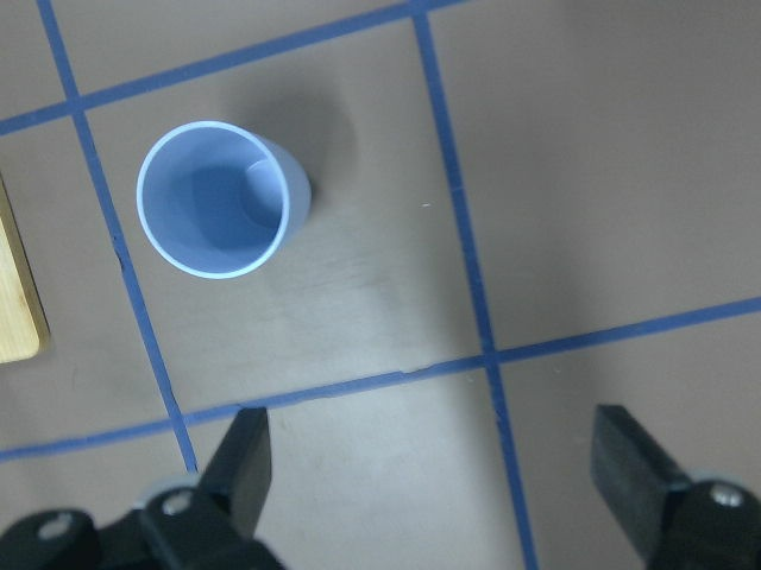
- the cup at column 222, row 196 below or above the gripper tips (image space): above
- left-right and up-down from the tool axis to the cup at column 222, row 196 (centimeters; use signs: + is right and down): -12.7, -5.1
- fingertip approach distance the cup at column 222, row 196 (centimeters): 22.0
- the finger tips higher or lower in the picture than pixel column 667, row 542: higher
